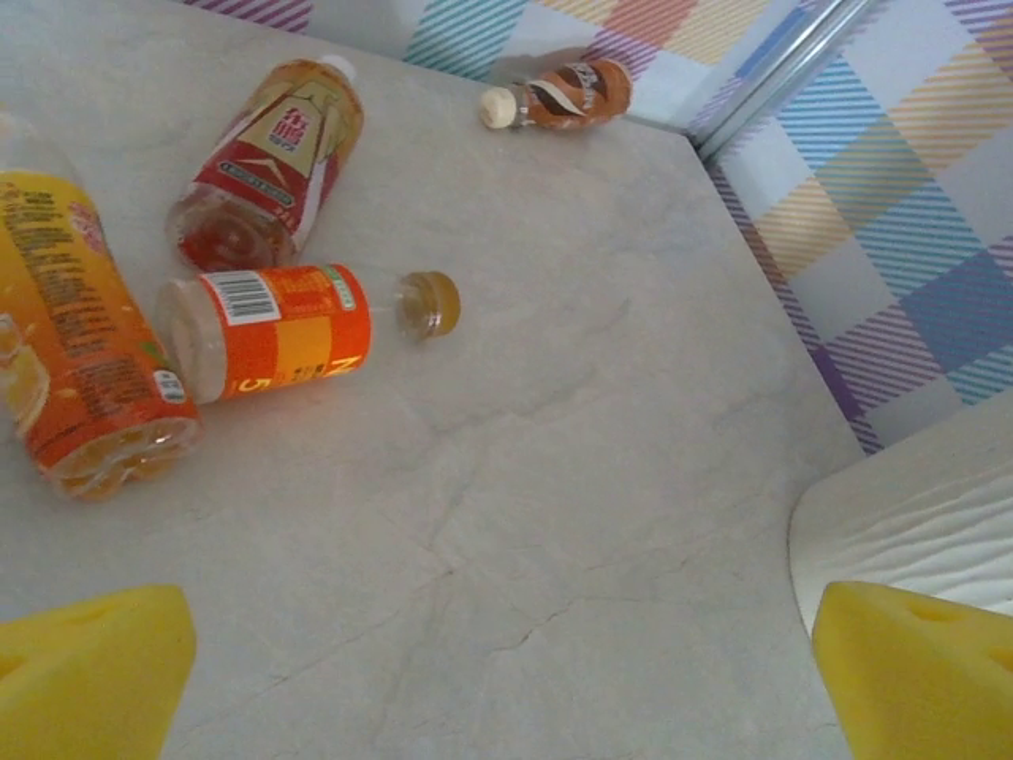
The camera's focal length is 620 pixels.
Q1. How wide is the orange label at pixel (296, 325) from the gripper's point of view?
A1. 0.072 metres.

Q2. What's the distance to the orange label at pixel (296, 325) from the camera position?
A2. 0.286 metres.

